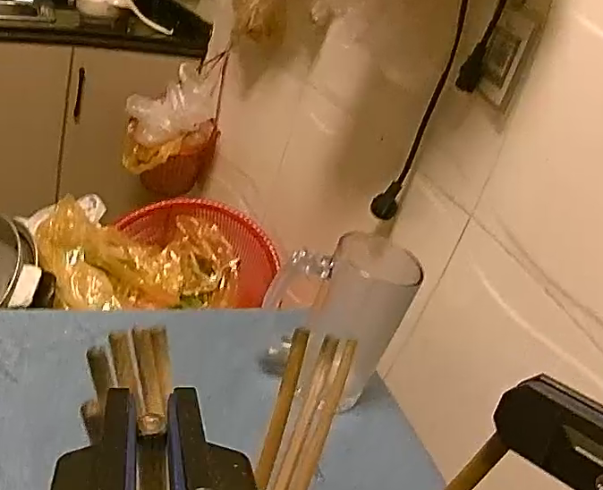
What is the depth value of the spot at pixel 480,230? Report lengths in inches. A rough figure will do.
About 24 in from the camera.

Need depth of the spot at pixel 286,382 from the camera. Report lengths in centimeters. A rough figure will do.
Maybe 25 cm.

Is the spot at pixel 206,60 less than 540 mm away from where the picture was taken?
Nope

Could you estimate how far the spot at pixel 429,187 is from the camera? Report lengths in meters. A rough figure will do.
The depth is 0.67 m.

